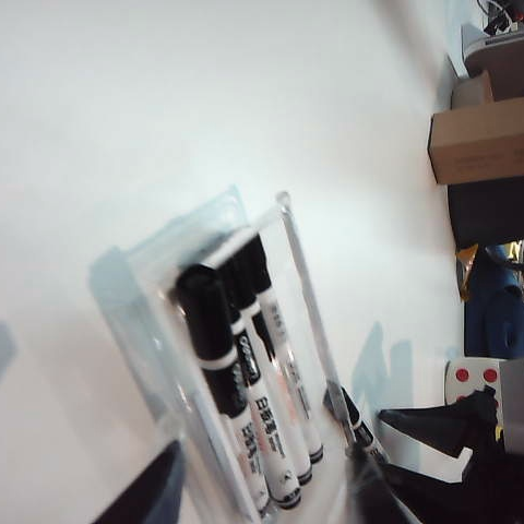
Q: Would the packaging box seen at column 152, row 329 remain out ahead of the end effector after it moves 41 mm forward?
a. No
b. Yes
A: b.
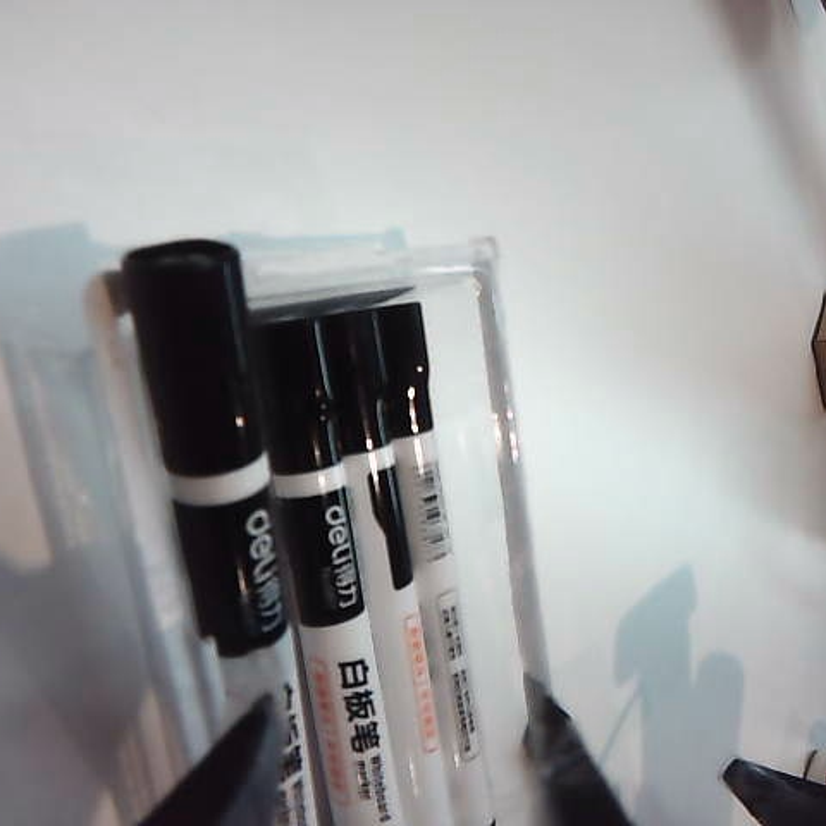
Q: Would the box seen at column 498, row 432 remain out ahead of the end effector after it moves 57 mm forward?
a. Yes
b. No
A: a.
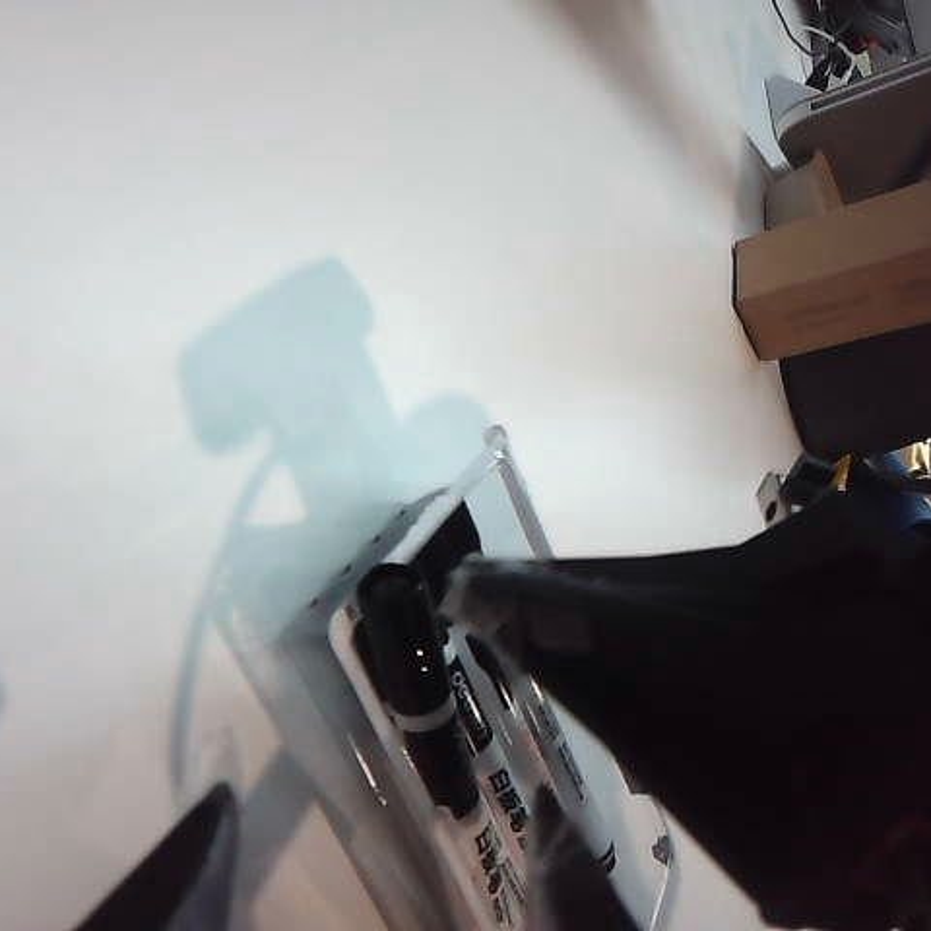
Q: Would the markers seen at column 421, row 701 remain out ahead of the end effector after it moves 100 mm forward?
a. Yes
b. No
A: b.
